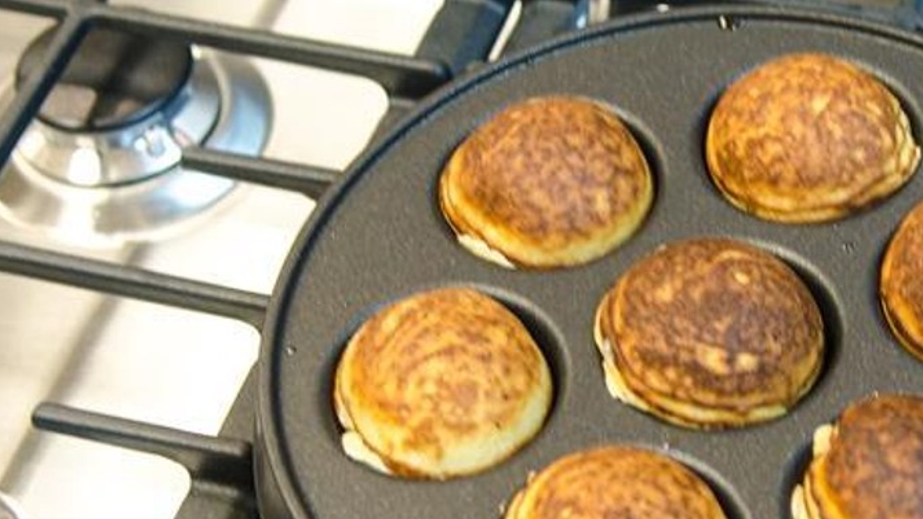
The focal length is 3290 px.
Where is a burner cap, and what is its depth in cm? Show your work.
Location: (109, 79)
Opposite edges: (20, 87), (191, 65)
Size in the image = √((191 - 20)² + (87 - 65)²) = 172 px
Real size ≈ 5.2 cm
Distance = focal length × real size / size in the image = 3290 × 5.2 / 172 = 99.5 cm
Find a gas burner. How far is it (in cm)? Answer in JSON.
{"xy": [126, 134], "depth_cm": 98.6}
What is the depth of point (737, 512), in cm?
84.2
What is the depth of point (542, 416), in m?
0.86
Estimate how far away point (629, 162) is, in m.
0.90
